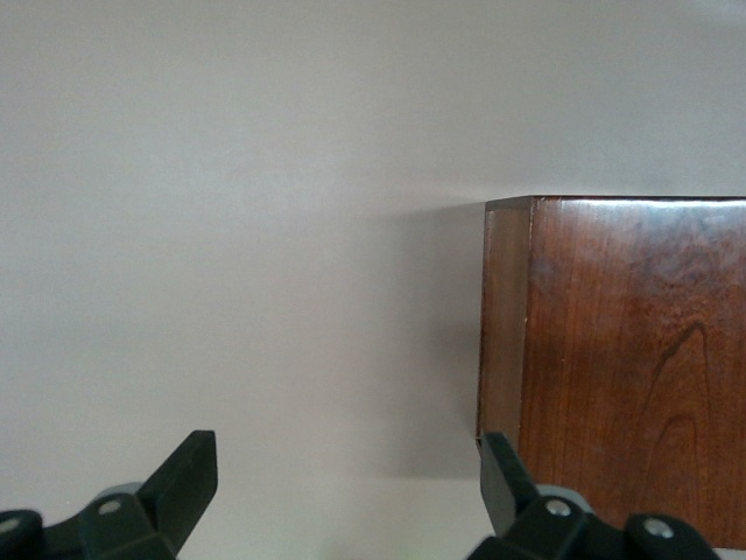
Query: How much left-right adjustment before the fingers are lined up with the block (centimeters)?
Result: Right 23.0 cm
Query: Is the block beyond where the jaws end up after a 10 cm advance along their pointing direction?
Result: Yes
